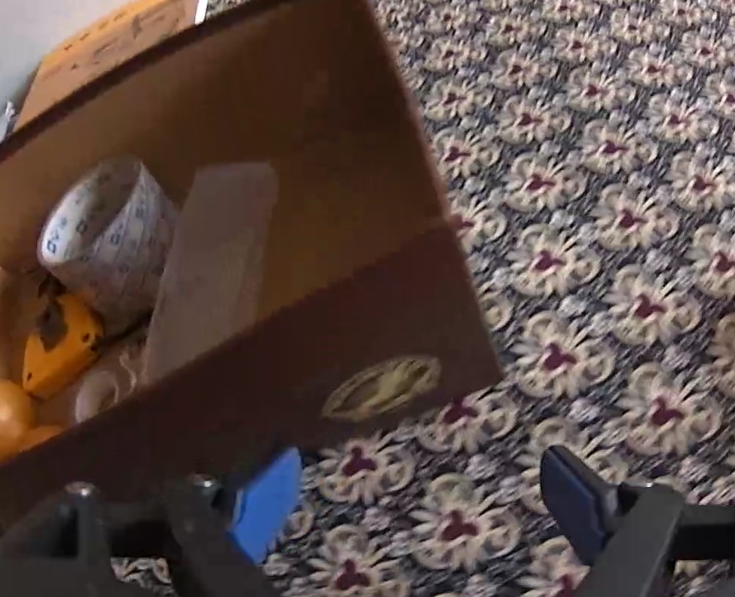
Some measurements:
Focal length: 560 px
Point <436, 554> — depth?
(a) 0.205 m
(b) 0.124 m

a

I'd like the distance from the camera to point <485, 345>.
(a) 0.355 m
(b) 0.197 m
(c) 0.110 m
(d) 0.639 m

b

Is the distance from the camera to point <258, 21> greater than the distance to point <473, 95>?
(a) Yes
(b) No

b

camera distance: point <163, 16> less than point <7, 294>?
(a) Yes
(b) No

b

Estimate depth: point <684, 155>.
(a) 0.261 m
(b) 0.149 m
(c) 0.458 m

a

